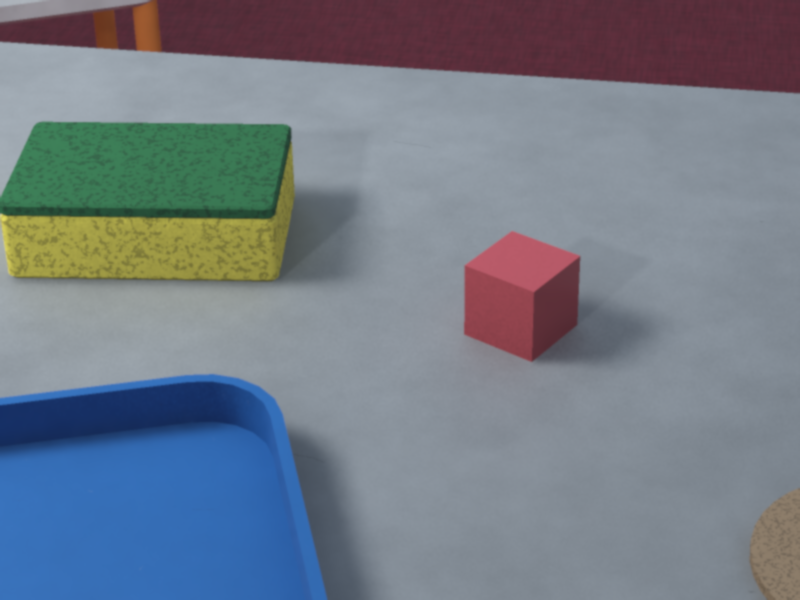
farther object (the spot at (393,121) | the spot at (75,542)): the spot at (393,121)
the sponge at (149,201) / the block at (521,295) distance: 16.2 centimetres
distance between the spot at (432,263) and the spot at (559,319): 7.8 centimetres
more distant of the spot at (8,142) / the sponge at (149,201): the spot at (8,142)
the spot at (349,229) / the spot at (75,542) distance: 23.0 centimetres
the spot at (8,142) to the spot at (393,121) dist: 18.5 centimetres
